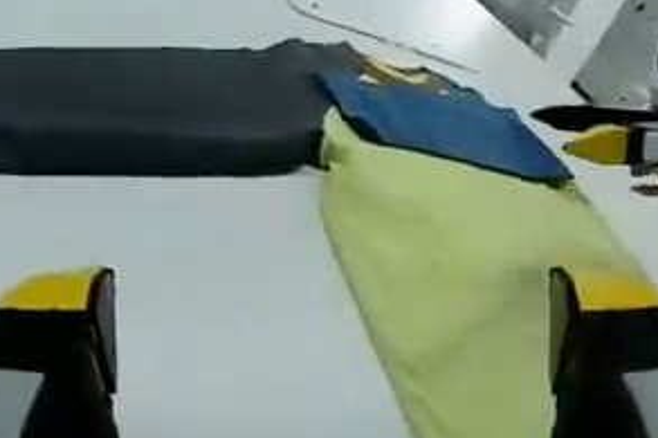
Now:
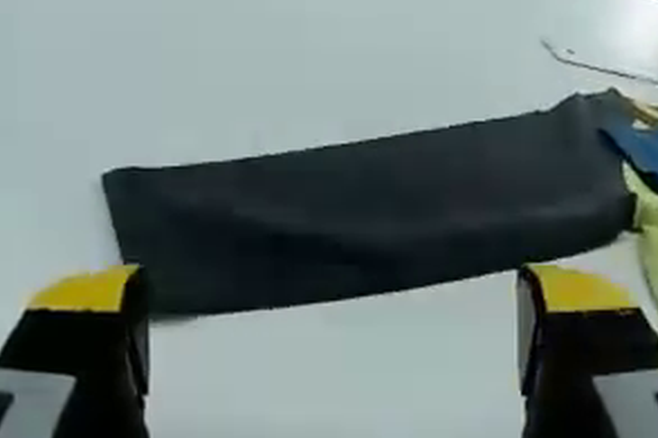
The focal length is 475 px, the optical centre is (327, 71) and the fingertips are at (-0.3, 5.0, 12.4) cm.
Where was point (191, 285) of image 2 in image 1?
out of view
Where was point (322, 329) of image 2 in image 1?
out of view
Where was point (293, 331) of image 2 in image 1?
out of view
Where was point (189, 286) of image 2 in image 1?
out of view
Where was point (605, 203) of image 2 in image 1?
[288, 135]
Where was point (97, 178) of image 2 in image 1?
out of view
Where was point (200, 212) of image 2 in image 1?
out of view
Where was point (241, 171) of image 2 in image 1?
out of view
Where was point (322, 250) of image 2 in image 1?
out of view
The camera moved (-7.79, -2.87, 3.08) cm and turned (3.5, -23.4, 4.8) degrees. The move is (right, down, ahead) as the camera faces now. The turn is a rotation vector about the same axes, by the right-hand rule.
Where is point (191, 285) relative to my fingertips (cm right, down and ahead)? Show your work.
Match in image 1: out of view, so can't triangulate
Depth by eye ≈ 17.9 cm
Right of the camera ≈ -5.7 cm
Down from the camera ≈ 9.0 cm
From the fingertips = (right, down, depth) - fingertips = (-5.7, 9.0, 17.9) - (-0.3, 5.0, 12.4) = (-5.4, 4.0, 5.5) cm
Would closing now pinch that exact spot? no
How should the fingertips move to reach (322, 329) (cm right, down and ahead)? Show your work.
Match in image 1: out of view, so can't triangulate
Depth by eye ≈ 17.4 cm
Right of the camera ≈ -0.2 cm
Down from the camera ≈ 10.6 cm
From the fingertips = (right, down, depth) - fingertips = (-0.2, 10.6, 17.4) - (-0.3, 5.0, 12.4) = (0.1, 5.6, 5.0) cm
Would closing now pinch that exact spot? no
